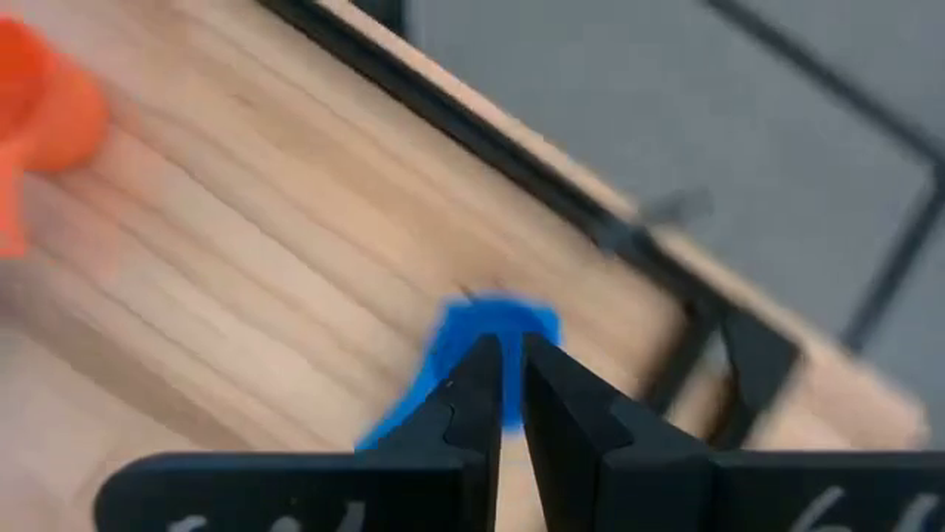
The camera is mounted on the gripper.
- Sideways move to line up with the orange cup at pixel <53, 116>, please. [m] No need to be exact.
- It's 0.26 m left.
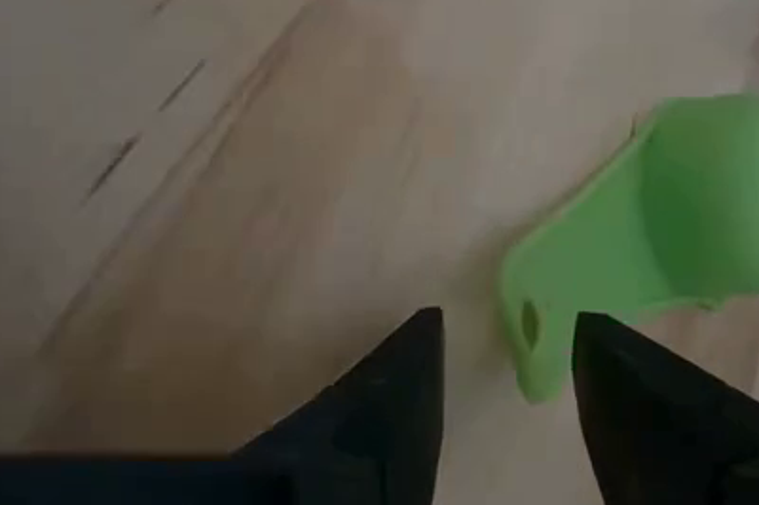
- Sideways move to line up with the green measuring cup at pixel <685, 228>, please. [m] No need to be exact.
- It's 0.05 m right.
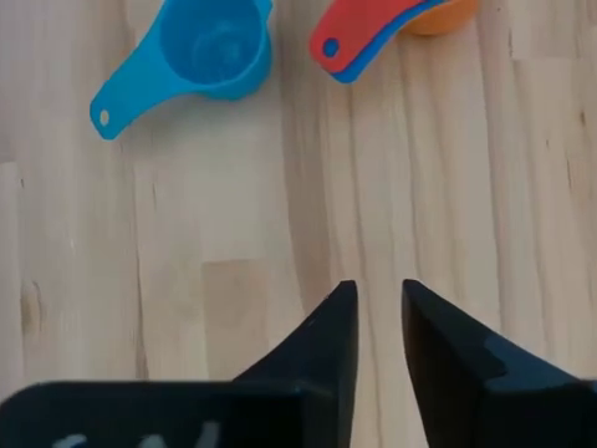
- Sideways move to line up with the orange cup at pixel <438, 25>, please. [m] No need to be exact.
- It's 0.05 m right.
